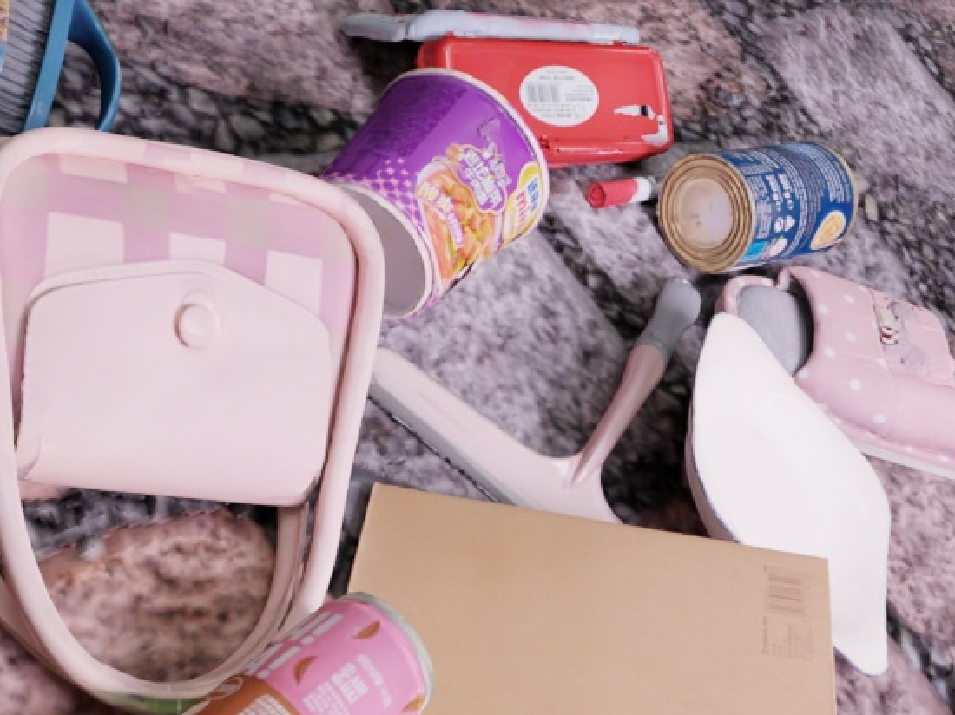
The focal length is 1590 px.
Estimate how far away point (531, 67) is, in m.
0.948
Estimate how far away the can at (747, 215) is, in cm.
100.1
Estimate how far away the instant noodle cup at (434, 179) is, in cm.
81.7
